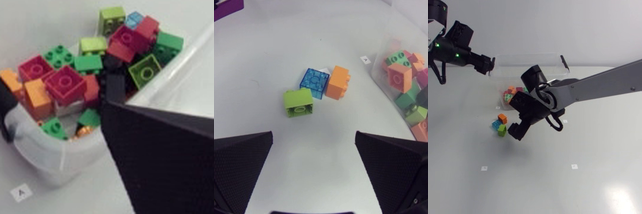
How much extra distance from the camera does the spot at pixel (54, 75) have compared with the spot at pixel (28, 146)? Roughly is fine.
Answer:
17 cm
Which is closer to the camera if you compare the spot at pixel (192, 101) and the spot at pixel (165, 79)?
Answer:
the spot at pixel (165, 79)
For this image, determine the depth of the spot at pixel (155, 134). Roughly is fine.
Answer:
8 cm
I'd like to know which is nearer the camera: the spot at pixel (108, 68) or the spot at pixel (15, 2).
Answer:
the spot at pixel (15, 2)
